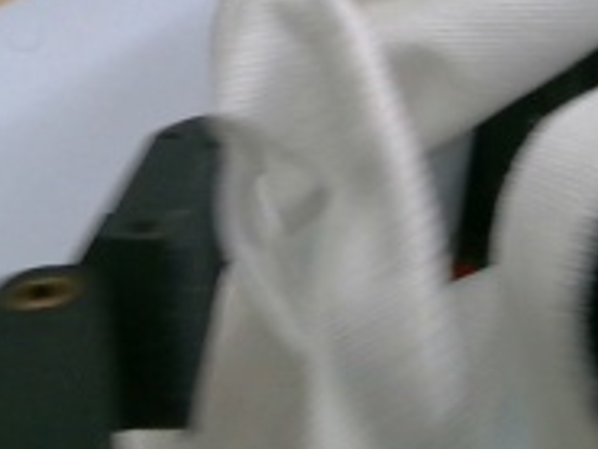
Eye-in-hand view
Seen from the camera, which is farther off, point (17, 69) or point (8, 360)? point (17, 69)
Which sits in front relative to the camera, point (166, 256) or point (11, 8)? point (166, 256)
How far back from the lens is point (108, 276)? approx. 7.6 cm
what's the real distance point (179, 14) to point (166, 256) approx. 26.5 cm
camera to point (105, 117) distance pls approx. 28.0 cm
how far between point (105, 117) and point (11, 8) approx. 8.0 cm
Range to point (179, 14)? approx. 31.7 cm
Could you work out the distance between point (17, 69) and point (8, 360)? approx. 25.4 cm
